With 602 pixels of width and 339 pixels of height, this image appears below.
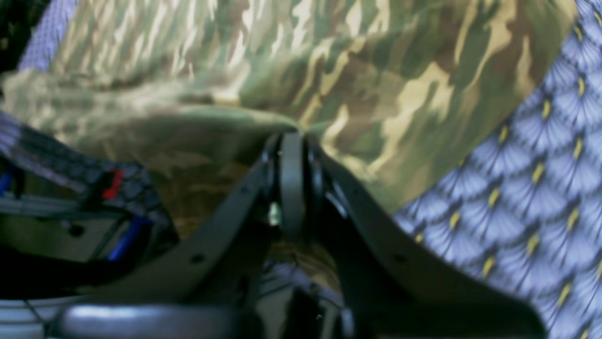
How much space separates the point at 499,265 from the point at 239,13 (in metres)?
0.325

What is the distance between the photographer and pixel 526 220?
6.02 inches

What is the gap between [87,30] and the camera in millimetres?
425

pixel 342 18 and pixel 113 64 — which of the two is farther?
pixel 113 64

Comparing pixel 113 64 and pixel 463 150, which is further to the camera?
pixel 113 64

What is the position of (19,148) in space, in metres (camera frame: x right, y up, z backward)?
(-0.474, 0.036, -0.427)

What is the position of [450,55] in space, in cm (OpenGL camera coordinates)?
(10.5, 8.0, -18.1)

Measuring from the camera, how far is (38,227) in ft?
5.463

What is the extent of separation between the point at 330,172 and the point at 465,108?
0.450ft

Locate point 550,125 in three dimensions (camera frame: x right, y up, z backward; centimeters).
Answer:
(15.6, 2.8, -16.0)

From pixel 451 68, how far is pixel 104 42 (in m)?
0.479

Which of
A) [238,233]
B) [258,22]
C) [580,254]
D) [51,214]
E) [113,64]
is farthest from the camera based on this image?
[51,214]

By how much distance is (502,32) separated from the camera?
17.1 cm

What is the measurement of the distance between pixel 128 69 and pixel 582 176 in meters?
0.465

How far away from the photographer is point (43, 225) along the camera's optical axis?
5.415 feet

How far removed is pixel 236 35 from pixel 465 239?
28.4cm

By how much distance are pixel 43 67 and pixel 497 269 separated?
2.327 ft

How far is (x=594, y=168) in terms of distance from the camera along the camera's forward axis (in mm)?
147

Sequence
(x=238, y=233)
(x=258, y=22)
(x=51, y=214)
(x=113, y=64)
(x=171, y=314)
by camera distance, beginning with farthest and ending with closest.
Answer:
1. (x=51, y=214)
2. (x=113, y=64)
3. (x=258, y=22)
4. (x=238, y=233)
5. (x=171, y=314)

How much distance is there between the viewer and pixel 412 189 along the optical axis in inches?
6.86

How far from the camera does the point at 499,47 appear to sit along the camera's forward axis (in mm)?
171

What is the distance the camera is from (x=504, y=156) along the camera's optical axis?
0.165 m
